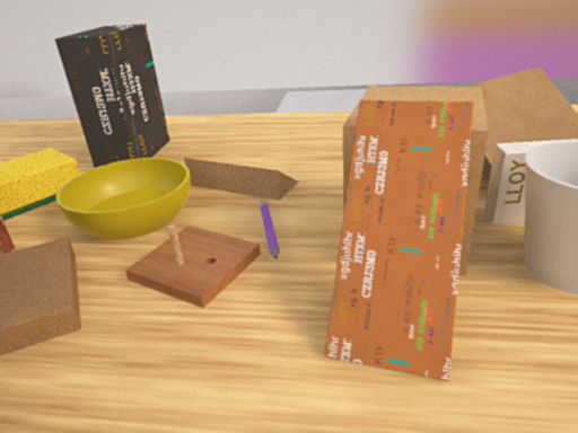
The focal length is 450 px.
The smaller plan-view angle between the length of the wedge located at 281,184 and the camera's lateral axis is 26 deg.
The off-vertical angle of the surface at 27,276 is 90 deg.
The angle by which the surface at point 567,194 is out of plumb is 9 deg.
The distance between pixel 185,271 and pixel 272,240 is 7 cm.
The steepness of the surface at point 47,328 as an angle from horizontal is 90 deg.
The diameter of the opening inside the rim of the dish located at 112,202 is 11 cm.
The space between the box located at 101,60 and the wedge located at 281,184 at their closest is 8 cm.
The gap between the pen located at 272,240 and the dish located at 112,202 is 7 cm.
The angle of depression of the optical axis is 29 deg.
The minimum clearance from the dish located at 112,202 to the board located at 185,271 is 2 cm.
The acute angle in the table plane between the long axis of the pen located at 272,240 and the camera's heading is 7 deg.
